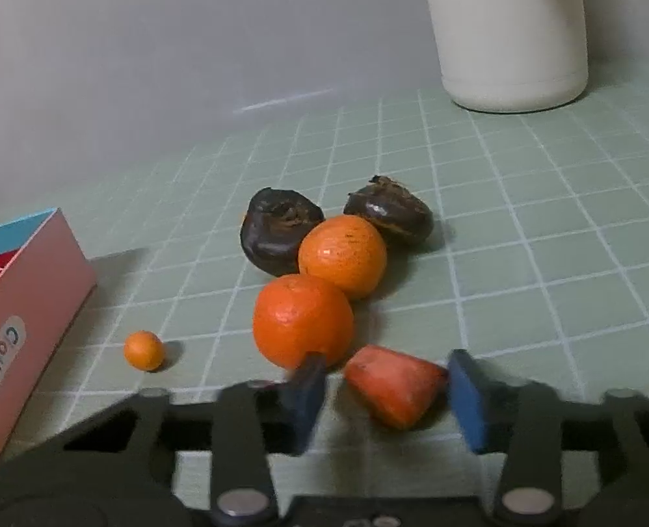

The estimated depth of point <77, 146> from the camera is 561mm.
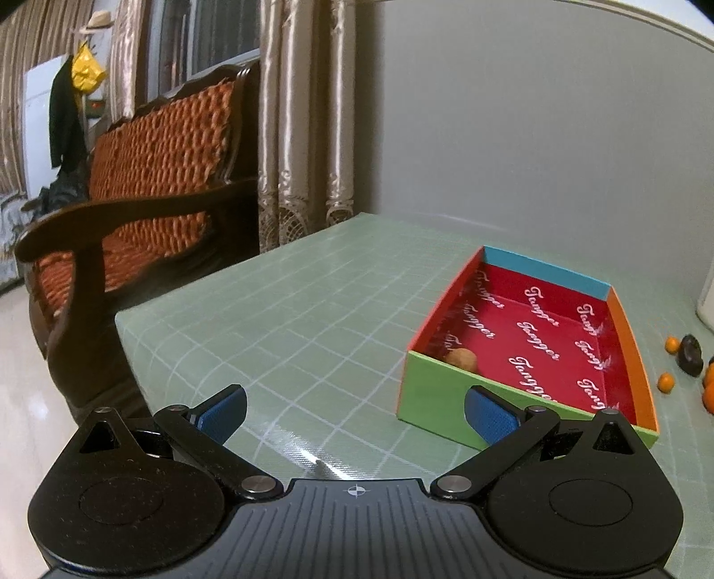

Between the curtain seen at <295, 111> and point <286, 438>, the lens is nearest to point <286, 438>.
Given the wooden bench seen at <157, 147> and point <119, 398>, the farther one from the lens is the wooden bench seen at <157, 147>.
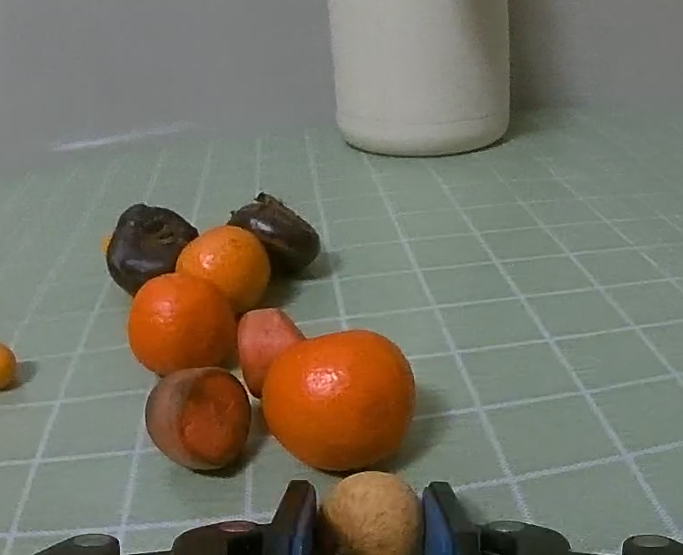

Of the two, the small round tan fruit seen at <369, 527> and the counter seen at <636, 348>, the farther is the counter.
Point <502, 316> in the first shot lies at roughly 182mm from the camera.
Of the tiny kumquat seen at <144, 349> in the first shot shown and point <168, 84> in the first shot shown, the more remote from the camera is point <168, 84> in the first shot shown.
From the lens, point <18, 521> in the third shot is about 172mm away.
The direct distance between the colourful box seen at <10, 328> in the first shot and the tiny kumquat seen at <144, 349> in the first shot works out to 85mm.
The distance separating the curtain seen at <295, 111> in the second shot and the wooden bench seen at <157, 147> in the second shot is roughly 659mm.
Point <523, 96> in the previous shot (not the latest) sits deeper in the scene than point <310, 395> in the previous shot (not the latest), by 239mm.
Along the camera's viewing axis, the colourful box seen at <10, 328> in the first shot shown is 215mm out.
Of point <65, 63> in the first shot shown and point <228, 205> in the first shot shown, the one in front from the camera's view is point <228, 205> in the first shot shown.
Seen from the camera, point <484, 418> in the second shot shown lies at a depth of 116mm.
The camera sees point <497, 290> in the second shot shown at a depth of 369mm.
